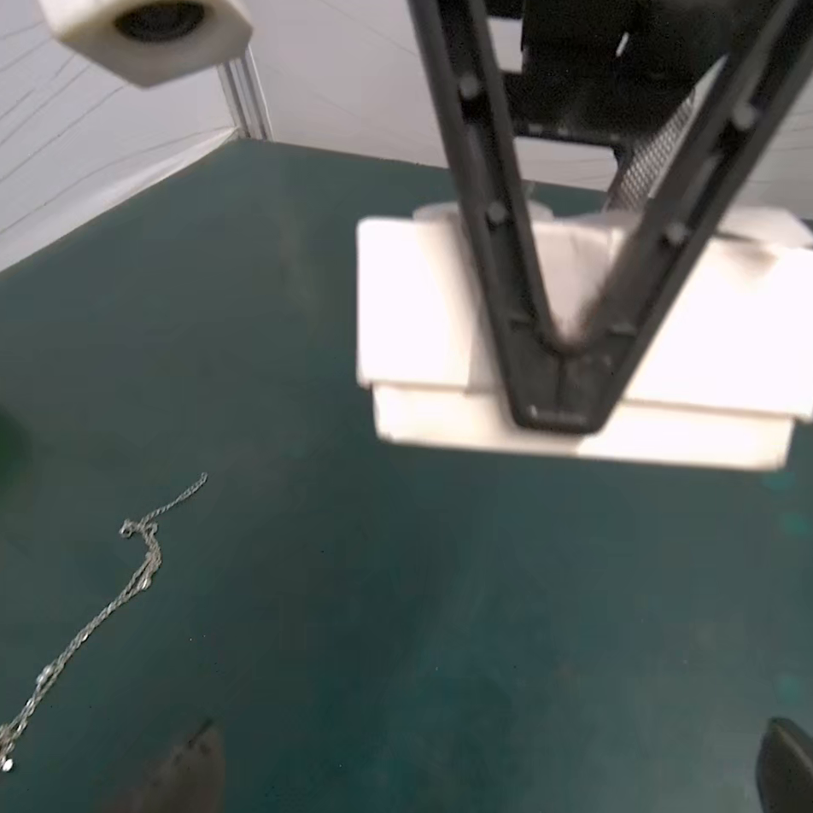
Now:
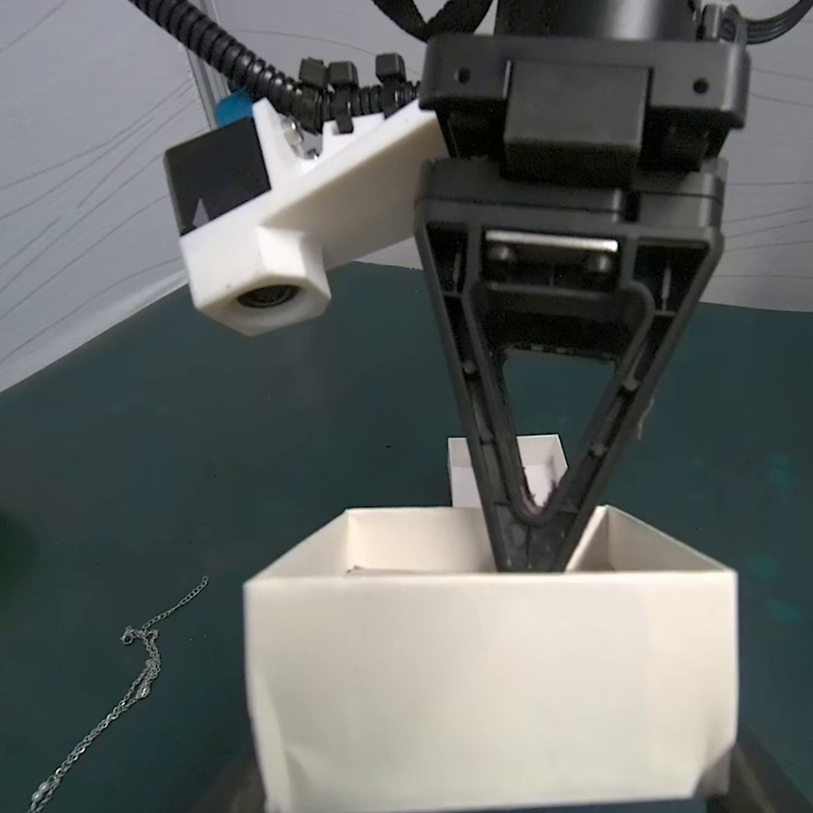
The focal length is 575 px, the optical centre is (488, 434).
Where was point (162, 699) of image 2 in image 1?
[165, 593]
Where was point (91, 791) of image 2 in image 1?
[96, 676]
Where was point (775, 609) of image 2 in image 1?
[788, 521]
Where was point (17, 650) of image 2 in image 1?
[13, 540]
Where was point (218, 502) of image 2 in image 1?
[214, 400]
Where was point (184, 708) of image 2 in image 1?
[185, 600]
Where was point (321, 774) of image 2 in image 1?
moved
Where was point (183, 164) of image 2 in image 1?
moved
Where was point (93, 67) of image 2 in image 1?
out of view
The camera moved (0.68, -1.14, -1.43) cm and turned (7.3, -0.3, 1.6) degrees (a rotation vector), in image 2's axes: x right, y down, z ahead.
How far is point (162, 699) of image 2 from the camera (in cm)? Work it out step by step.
Match in image 1: (165, 593)
Lens distortion: small, but non-square pixels can throw off triangulation
Estimated depth ≈ 29.2 cm
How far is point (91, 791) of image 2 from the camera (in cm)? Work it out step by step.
Match in image 1: (96, 676)
Lens distortion: small, but non-square pixels can throw off triangulation
Estimated depth ≈ 26.0 cm
